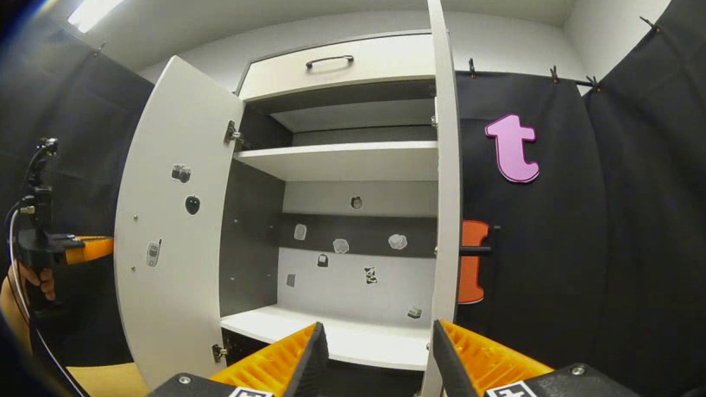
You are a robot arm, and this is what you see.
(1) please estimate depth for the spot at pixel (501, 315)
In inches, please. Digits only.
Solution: 28.3
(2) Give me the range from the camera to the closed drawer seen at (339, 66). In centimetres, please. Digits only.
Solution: 58.4
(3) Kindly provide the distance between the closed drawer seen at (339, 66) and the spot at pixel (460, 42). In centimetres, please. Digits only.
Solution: 161.1
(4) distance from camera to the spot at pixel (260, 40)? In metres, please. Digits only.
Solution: 2.158
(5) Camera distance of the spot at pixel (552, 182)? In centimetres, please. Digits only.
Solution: 76.1
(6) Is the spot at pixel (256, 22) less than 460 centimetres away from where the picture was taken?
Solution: Yes
